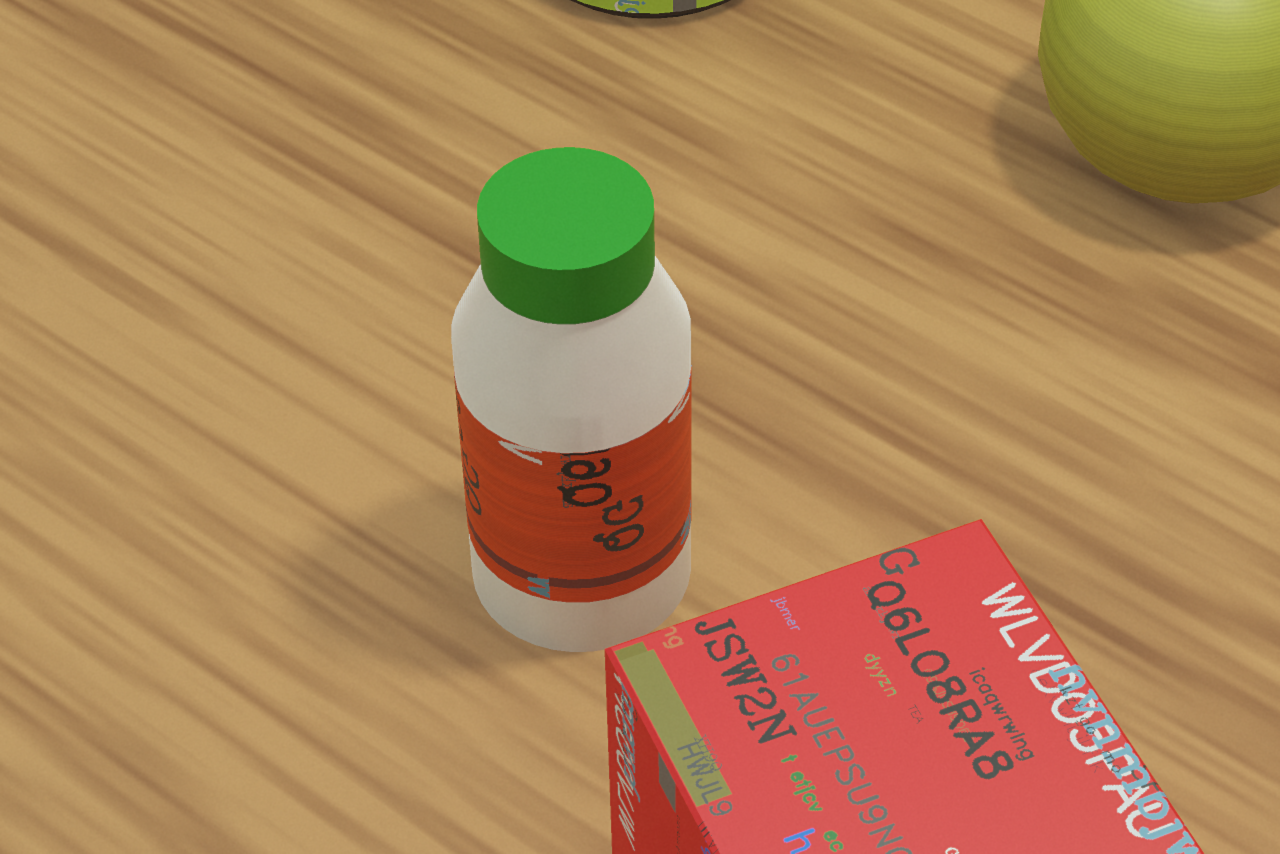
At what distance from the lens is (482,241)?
48.4 cm

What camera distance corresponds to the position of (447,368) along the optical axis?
59.2 cm

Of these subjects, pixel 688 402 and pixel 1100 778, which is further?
pixel 688 402

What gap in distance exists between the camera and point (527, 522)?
516mm

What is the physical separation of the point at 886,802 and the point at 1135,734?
0.381 ft

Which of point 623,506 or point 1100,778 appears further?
point 623,506

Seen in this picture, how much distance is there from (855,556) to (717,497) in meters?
0.031

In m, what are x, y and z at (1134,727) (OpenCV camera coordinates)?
(0.091, 0.055, 0.529)

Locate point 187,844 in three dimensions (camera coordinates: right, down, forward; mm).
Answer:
(-81, 75, 514)

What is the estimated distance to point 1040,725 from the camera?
43.4 centimetres

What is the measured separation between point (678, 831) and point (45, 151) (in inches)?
10.74

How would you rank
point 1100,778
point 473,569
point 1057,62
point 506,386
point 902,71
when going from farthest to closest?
point 902,71, point 1057,62, point 473,569, point 506,386, point 1100,778

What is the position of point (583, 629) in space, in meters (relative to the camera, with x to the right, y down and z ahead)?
(-0.011, 0.038, 0.537)

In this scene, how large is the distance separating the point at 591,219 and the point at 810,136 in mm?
164

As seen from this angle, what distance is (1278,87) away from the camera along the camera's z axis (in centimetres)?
57.9

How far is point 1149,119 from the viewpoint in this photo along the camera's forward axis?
1.918ft

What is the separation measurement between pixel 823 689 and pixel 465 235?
0.679 feet

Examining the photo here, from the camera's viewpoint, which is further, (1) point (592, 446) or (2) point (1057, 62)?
(2) point (1057, 62)

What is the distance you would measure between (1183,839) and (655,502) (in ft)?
0.437

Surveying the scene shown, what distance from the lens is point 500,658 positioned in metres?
0.541

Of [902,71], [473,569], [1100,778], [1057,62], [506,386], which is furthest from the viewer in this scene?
[902,71]

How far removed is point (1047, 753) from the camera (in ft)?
1.412

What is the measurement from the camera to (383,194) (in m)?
0.627
